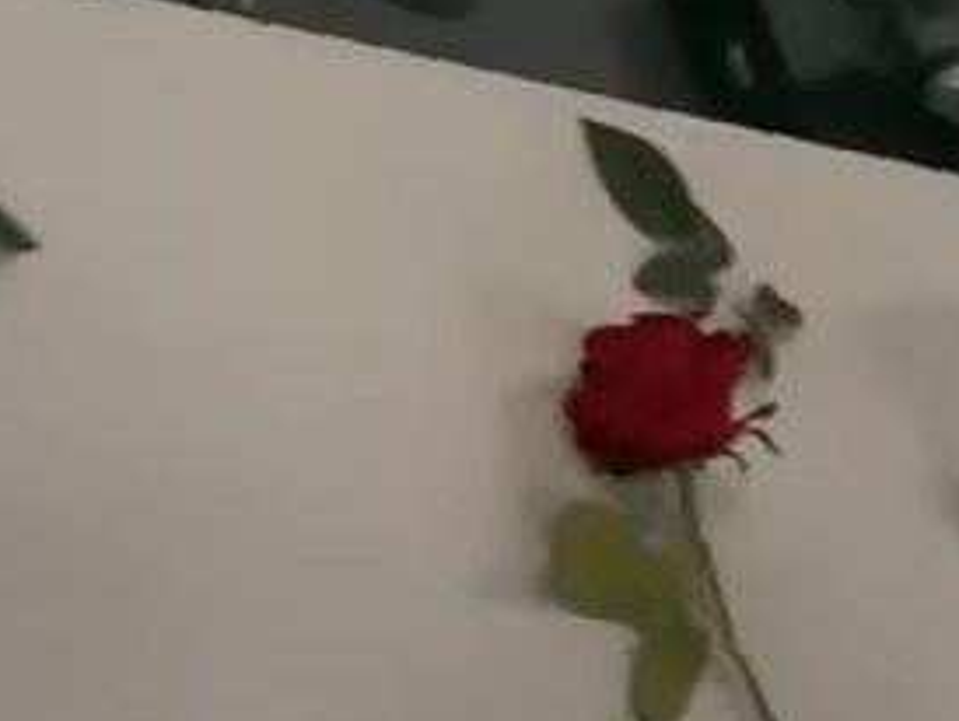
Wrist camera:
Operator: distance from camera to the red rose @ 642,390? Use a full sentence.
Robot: The camera sees the red rose @ 642,390 at a depth of 546 mm.
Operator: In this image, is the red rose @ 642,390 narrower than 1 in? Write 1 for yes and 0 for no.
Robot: 0
